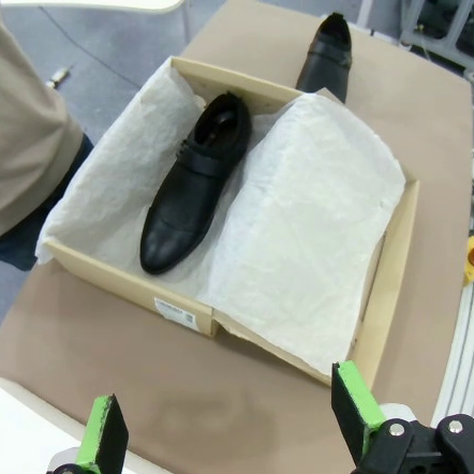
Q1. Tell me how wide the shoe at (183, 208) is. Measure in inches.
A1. 3.0 inches

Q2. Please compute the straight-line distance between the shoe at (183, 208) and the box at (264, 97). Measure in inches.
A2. 8.1 inches

